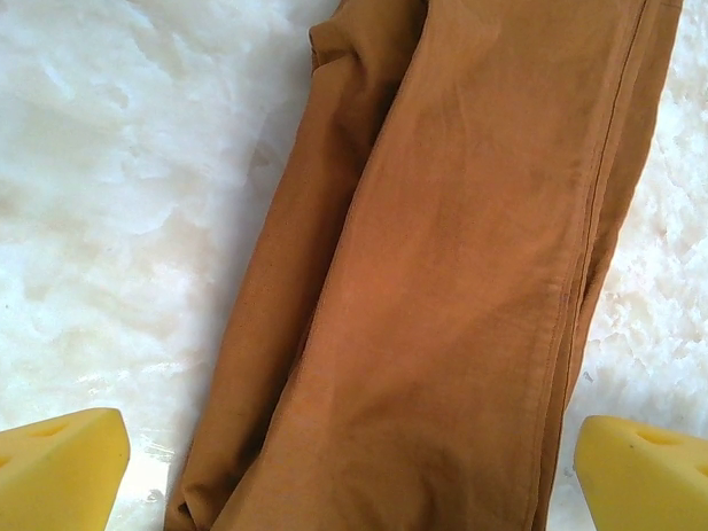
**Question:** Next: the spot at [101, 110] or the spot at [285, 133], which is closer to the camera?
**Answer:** The spot at [101, 110]

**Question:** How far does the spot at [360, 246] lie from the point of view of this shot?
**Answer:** About 21.8 centimeters

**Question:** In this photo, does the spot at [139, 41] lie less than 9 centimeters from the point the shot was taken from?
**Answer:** No

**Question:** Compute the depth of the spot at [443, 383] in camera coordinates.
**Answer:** About 27.3 centimeters

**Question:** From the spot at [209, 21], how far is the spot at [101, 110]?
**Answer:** About 6.8 centimeters

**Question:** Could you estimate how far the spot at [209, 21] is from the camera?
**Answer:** About 21.8 centimeters

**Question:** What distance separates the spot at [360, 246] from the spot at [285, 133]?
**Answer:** About 7.4 centimeters

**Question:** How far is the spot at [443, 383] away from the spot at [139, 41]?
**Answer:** About 24.1 centimeters

